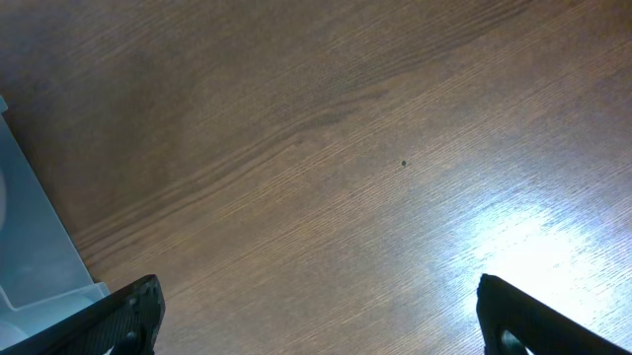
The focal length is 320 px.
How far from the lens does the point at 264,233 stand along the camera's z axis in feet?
1.07

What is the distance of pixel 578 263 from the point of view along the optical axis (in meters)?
0.32

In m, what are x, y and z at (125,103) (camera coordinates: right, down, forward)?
(-0.195, -0.077, 0.331)

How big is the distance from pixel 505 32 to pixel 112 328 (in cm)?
39.5

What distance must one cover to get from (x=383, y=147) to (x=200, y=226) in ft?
0.66

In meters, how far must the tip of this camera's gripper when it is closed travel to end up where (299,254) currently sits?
0.23

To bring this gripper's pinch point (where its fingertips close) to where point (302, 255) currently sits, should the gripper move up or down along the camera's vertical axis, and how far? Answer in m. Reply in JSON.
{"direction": "down", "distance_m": 0.045}

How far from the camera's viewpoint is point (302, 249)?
1.063 feet

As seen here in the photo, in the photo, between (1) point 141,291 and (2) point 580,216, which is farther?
(2) point 580,216

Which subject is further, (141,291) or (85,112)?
(85,112)

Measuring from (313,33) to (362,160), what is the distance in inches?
5.54

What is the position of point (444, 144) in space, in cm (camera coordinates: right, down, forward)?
(13.3, -3.2, 32.3)

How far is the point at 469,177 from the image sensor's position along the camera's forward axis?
0.32 metres

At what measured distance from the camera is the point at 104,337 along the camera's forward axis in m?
0.07

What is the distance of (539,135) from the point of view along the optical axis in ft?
1.05

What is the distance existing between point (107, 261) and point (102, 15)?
259 mm

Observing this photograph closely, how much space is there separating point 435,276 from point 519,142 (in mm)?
160

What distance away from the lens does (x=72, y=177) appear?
33.1cm

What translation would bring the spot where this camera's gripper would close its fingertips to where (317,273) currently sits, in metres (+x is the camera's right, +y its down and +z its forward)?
(0.005, 0.063, 0.228)

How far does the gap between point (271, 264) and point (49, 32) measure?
0.34 metres

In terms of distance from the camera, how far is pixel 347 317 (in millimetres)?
322

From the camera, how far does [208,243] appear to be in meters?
0.33

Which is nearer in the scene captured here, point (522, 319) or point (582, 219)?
point (522, 319)

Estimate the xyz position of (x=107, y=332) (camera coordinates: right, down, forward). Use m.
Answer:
(-0.048, 0.036, 0.073)

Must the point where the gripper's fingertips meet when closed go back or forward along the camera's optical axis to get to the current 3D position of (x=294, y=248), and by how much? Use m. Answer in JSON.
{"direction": "forward", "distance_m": 0.229}
